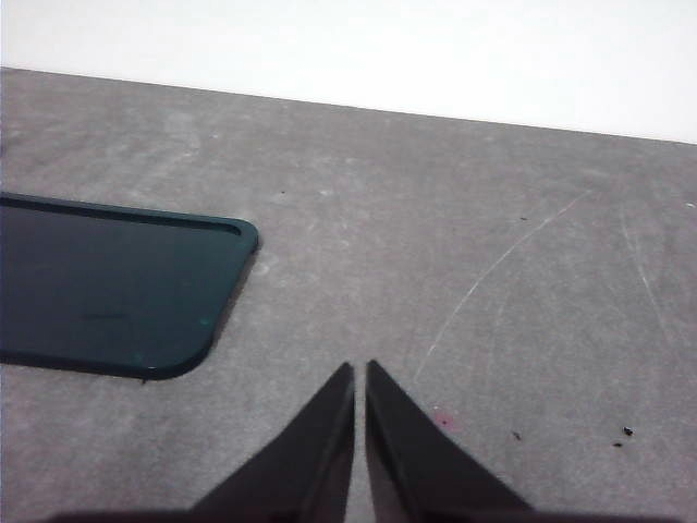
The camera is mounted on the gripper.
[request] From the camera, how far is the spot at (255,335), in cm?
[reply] 29.3
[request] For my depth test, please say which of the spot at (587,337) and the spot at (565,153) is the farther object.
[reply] spot at (565,153)
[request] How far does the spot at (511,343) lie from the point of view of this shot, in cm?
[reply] 30.8
